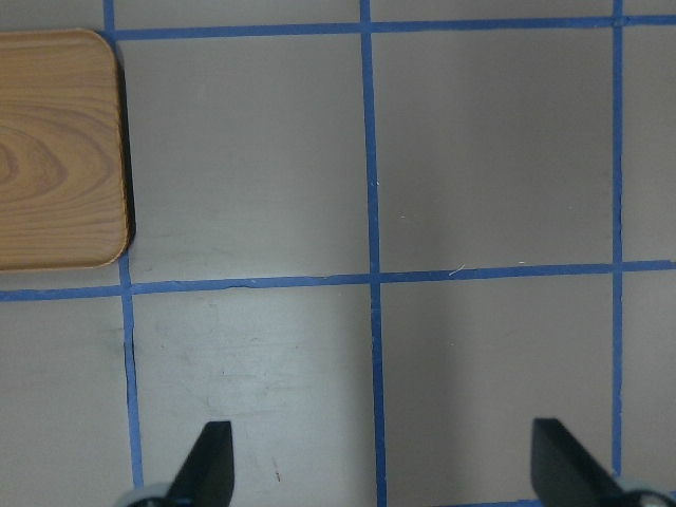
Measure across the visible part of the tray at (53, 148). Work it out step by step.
Actual size ~ 22.3 cm
Opposite edges: (67, 30), (67, 267)
Apparent size = 267 - 30 = 237 px
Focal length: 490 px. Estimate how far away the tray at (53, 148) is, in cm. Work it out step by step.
Depth = focal length * actual size / apparent size = 490 * 22.3 / 237 = 46.1 cm
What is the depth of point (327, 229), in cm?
47.6
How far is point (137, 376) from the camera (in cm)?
47.9
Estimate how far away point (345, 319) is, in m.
0.481
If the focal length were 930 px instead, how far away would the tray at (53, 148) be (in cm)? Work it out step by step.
Depth = focal length * actual size / apparent size = 930 * 22.3 / 237 = 87.5 cm
